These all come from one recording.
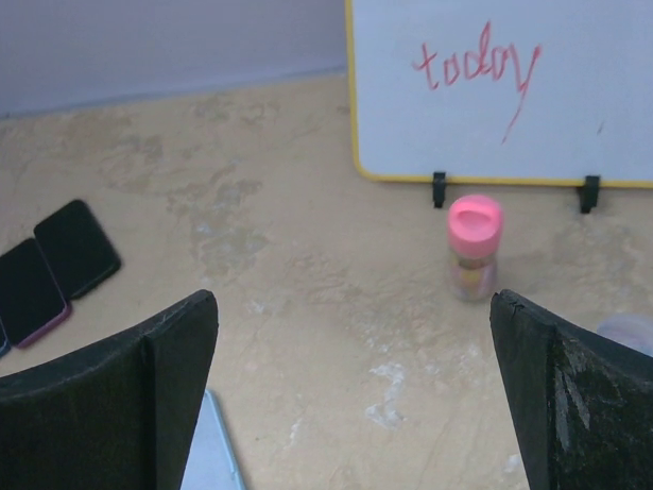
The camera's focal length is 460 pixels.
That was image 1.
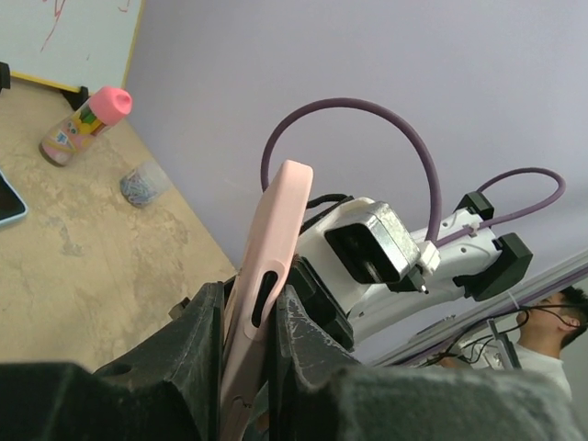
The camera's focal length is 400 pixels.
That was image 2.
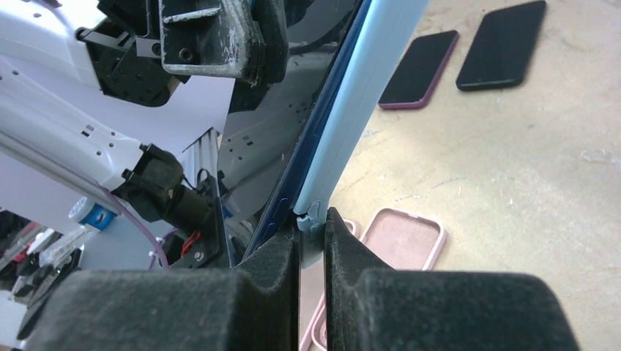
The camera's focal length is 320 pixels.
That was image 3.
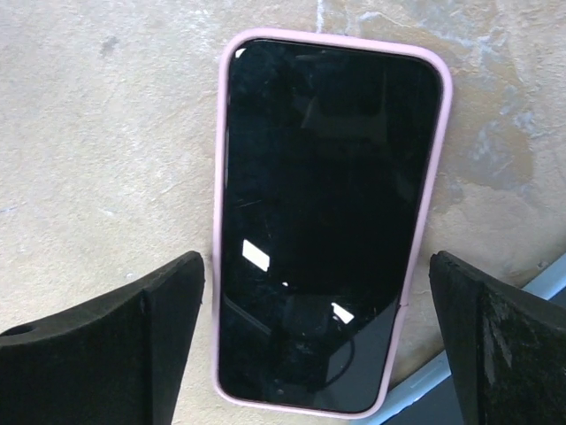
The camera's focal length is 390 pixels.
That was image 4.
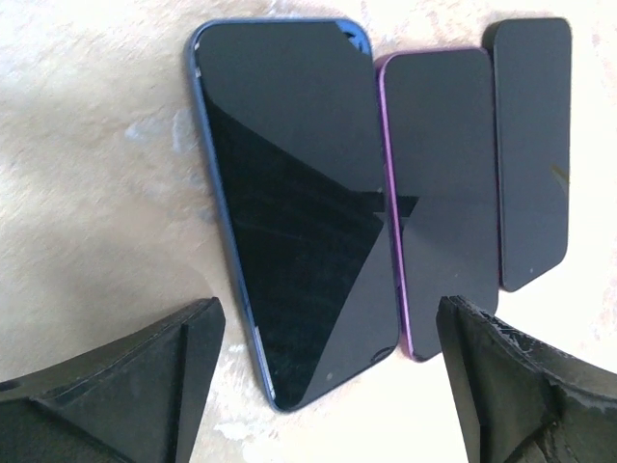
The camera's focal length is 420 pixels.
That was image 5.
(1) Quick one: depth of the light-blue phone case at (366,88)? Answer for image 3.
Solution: 8.9 centimetres
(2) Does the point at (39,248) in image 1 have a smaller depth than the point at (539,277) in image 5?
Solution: no
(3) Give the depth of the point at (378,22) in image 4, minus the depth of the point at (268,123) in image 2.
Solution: -63.5 centimetres
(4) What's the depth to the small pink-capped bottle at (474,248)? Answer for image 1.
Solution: 34.3 centimetres
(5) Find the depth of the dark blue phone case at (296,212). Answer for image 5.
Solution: 15.5 centimetres
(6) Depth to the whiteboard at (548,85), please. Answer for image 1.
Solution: 42.0 centimetres
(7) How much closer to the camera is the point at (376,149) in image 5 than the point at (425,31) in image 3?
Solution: 32.9 centimetres
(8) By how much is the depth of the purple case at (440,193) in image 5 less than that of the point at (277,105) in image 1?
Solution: 45.2 centimetres
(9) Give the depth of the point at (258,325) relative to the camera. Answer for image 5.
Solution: 15.6 centimetres
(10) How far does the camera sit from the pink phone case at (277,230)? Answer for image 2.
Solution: 12.6 centimetres
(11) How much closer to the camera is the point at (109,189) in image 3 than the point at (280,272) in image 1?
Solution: 9.3 centimetres
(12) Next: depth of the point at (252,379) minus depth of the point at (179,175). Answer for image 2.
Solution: -68.1 centimetres
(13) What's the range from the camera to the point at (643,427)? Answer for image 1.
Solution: 6.6 centimetres
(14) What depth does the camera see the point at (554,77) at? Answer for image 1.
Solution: 41.6 centimetres
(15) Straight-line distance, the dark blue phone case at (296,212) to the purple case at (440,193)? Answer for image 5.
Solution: 7.6 centimetres
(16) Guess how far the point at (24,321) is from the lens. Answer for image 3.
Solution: 66.5 centimetres
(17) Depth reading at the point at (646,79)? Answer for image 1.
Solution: 39.2 centimetres
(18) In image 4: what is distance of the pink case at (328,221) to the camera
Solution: 13.7 centimetres
